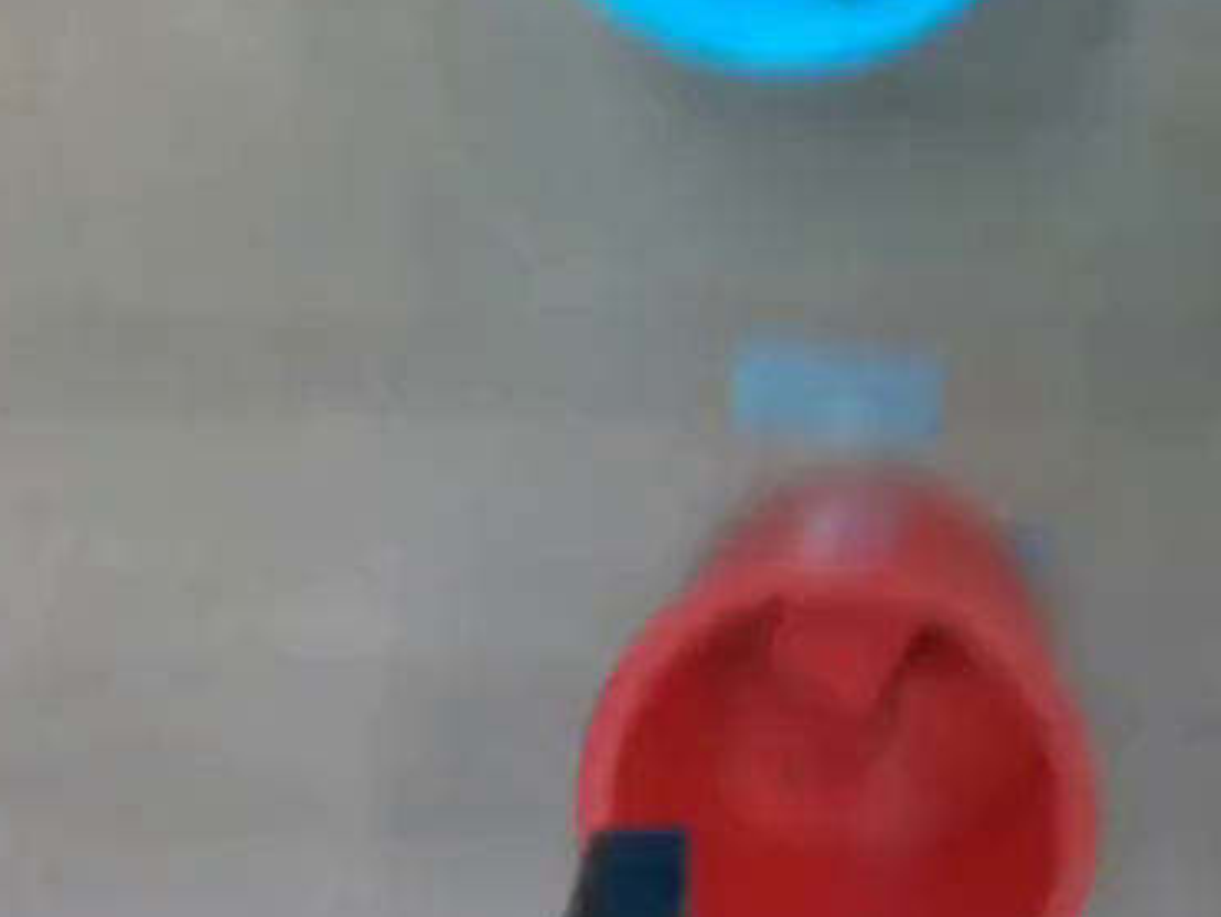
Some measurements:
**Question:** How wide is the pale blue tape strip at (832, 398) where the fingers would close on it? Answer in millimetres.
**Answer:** ~22 mm

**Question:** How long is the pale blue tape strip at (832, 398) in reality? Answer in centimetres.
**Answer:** ~4.4 cm

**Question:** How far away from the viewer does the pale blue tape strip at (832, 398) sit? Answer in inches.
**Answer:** ~16.9 in

